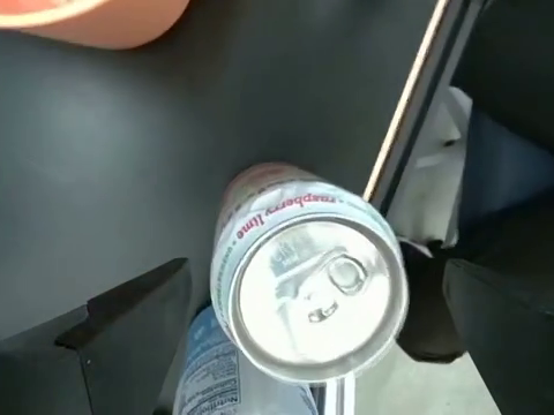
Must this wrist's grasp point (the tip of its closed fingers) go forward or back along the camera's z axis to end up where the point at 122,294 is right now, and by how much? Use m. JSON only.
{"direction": "back", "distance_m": 0.031}

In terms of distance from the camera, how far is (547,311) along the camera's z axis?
0.229ft

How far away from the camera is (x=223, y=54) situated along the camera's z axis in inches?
7.95

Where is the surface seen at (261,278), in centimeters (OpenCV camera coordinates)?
(-0.4, 1.8, 9.7)

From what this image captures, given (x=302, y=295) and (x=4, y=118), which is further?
(x=4, y=118)

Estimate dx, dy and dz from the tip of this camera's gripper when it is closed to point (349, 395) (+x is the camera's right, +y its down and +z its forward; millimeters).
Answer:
(30, 89, 104)

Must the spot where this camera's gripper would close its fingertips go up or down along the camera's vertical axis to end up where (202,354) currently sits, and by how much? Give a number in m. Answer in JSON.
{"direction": "down", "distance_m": 0.049}

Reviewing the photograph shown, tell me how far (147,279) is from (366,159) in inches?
6.66

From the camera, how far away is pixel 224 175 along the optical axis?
0.21 metres

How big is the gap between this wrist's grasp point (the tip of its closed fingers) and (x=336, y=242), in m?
0.01

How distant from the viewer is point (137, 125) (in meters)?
0.20

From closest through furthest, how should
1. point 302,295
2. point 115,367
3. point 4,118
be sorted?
point 115,367 < point 302,295 < point 4,118

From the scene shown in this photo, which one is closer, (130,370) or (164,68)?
(130,370)

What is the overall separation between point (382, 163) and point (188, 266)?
15.8 cm

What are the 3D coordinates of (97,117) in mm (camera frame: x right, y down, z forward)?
(-94, -47, 197)

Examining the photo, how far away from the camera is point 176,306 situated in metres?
0.09

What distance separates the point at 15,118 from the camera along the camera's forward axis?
7.48 inches

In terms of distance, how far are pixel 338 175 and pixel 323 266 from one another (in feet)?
0.44

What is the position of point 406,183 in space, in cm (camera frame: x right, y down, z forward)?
(8.1, -1.5, 23.2)

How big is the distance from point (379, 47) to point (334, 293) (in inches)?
6.68

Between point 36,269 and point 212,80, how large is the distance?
0.14m

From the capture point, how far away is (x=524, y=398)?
0.240 feet

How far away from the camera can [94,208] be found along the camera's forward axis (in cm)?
20.5

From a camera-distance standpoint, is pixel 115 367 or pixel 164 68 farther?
pixel 164 68

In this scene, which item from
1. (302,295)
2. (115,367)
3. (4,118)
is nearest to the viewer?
(115,367)

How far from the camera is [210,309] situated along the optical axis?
0.706ft

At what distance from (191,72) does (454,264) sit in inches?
6.44
